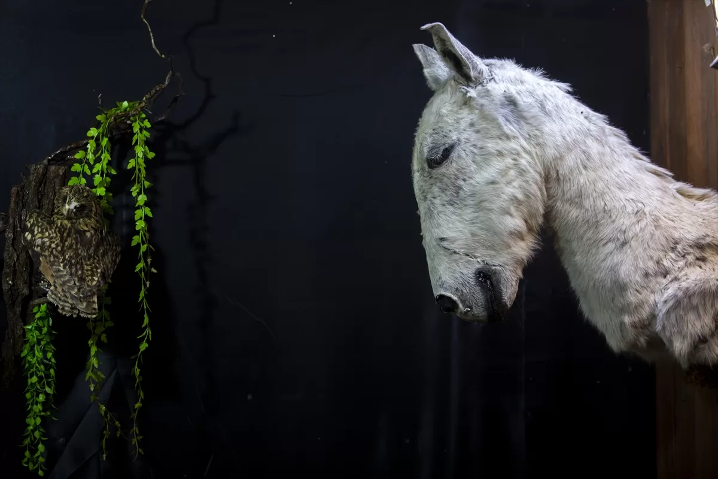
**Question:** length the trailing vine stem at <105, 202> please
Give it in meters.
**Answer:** 0.84

